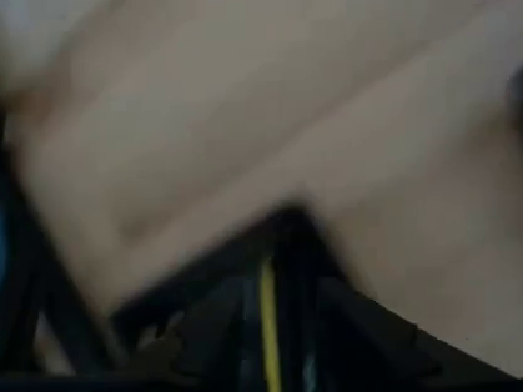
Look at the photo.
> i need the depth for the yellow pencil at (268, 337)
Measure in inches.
Approximately 9.0 inches.
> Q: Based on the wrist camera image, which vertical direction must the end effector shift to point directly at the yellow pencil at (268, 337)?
Down.
